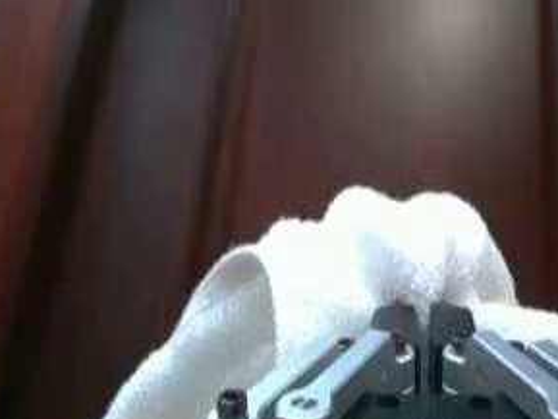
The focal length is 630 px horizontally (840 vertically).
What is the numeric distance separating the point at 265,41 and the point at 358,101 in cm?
11.7

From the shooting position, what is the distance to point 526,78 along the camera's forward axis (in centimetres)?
76.5

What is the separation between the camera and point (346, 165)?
68.9 cm

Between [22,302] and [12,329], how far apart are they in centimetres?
1.7

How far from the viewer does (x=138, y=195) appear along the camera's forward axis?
665 mm

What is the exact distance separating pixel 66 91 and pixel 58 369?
7.13 inches

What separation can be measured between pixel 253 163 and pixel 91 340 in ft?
0.662

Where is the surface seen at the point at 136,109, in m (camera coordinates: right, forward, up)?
(-0.141, 0.673, 0.079)

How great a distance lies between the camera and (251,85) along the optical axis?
700mm

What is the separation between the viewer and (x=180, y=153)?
69.1cm

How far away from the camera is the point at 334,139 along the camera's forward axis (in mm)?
691

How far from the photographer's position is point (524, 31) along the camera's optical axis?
2.571 feet

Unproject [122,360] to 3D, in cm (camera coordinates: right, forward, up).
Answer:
(-14.0, 63.4, -10.3)

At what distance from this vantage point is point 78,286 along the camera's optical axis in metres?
0.613

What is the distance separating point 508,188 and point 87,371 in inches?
18.44

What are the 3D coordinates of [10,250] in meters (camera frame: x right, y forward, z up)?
(-0.207, 0.546, -0.021)

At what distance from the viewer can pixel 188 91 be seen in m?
0.714
